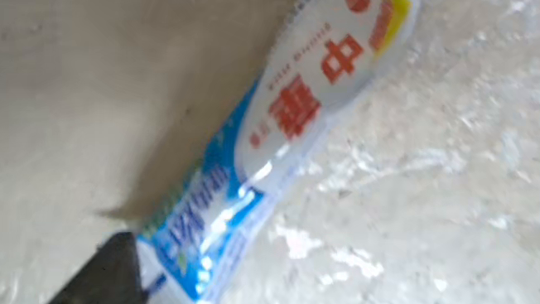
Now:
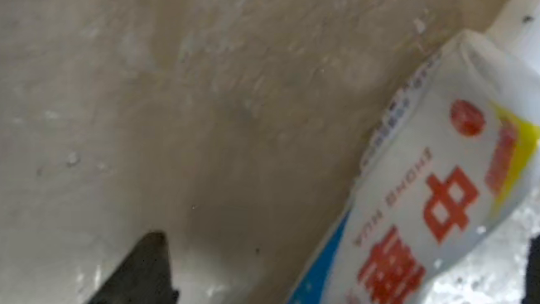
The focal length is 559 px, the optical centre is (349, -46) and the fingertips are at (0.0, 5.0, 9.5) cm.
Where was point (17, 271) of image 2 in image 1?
out of view
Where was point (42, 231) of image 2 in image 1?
[2, 88]
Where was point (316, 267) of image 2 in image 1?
[237, 110]
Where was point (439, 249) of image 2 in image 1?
[332, 89]
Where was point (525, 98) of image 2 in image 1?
out of view
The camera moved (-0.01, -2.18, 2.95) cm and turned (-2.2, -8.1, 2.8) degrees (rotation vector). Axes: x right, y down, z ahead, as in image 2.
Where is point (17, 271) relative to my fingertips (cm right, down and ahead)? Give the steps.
Same point in image 1: out of view, so can't triangulate
Estimated depth ≈ 10.2 cm
Right of the camera ≈ -6.1 cm
Down from the camera ≈ 5.4 cm
From the fingertips = (right, down, depth) - fingertips = (-6.1, 5.4, 10.2) - (0.0, 5.0, 9.5) = (-6.1, 0.4, 0.7) cm
Would closing now pinch that exact spot? no
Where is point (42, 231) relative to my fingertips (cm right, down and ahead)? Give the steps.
Same point in image 1: (2, 88)
Lens distortion: small
With the camera's turn undone = (2, 88) rotated by (2.2, 8.1, -2.8) degrees = (111, 70)
Disparity in y = 70 - 231 = -161 px
Pixels from centre = 70 - (-46) = 116 px
Depth = (focal length · move down - pixels from centre · move ahead) / disparity = (559 · (-2.18) - 116 · 2.95) / (-161) = (-1218.62 - 342.2) / (-161) = -1560.82 / (-161) = 9.7 cm
Right of the camera ≈ -5.3 cm
Down from the camera ≈ 4.5 cm
From the fingertips = (right, down, depth) - fingertips = (-5.3, 4.5, 9.7) - (0.0, 5.0, 9.5) = (-5.3, -0.5, 0.2) cm
Would closing now pinch that exact spot? no
